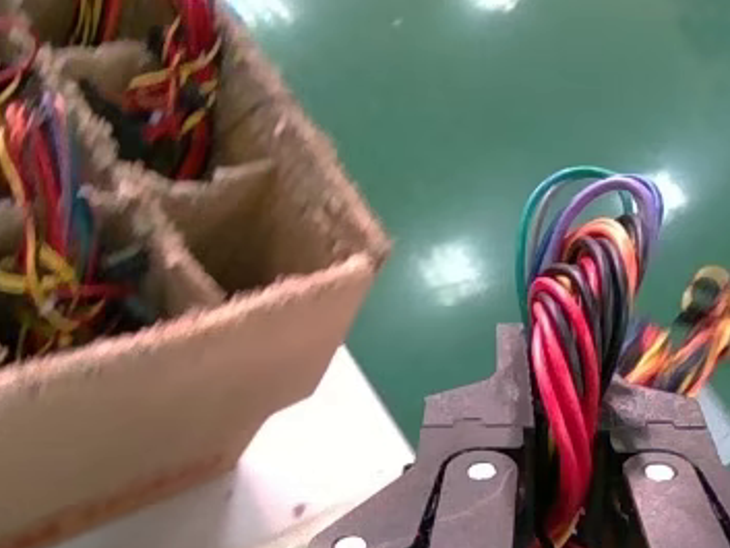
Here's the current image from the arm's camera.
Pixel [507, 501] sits 0.104 m from the camera.
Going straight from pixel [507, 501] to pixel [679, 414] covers 0.036 m.
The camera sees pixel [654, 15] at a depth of 2.902 m.
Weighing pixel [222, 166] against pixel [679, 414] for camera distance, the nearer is pixel [679, 414].
